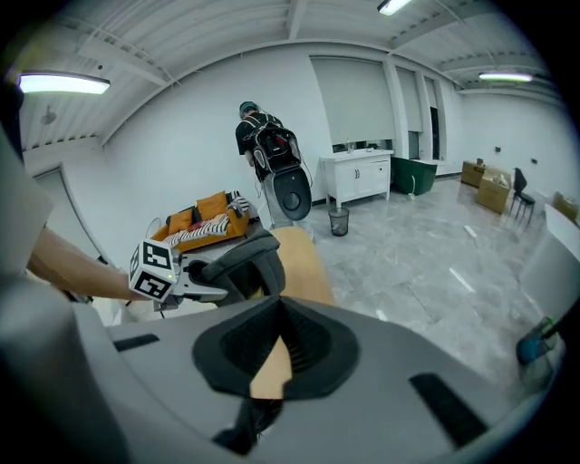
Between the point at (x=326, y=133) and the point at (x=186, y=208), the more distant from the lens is the point at (x=186, y=208).
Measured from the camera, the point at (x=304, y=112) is 1.5 m away.
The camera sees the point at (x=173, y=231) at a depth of 1.8 m.
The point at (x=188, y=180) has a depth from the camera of 1.7 m.
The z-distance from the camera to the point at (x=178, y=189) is 1.8 m.
